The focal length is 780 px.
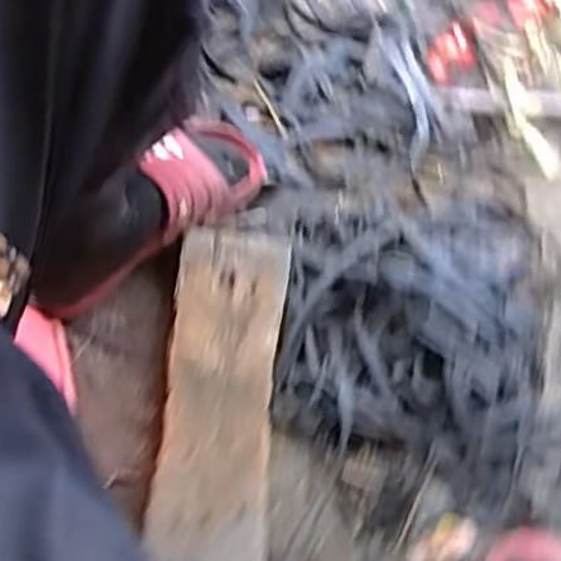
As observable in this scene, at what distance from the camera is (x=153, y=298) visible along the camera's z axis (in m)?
0.788

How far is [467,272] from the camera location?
81.0 centimetres

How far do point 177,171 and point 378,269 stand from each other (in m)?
0.225

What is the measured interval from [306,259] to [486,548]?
325 millimetres

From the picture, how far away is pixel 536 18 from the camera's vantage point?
98.0cm

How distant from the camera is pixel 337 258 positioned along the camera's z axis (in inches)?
32.18

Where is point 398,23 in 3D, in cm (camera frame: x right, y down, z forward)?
(15.2, -32.9, 97.0)

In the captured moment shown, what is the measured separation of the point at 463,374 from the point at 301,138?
1.036 ft

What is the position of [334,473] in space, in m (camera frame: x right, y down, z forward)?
(0.053, 0.184, 0.784)

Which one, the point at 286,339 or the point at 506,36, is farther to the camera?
the point at 506,36

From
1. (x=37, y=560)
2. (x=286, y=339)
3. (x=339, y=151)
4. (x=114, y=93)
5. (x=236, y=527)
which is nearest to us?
(x=37, y=560)

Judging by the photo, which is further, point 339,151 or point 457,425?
point 339,151

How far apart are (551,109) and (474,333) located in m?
0.338

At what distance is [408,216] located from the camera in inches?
33.09

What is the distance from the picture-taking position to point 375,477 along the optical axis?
78.1 centimetres

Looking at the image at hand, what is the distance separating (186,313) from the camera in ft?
2.488

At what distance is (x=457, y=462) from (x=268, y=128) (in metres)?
0.408

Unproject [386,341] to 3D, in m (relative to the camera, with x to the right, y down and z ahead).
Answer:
(0.106, 0.058, 0.790)

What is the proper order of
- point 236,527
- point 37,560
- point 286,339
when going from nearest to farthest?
point 37,560 → point 236,527 → point 286,339

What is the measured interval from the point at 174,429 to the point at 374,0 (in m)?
0.598

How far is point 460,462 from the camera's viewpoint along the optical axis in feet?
2.532

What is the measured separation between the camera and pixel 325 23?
0.969 m
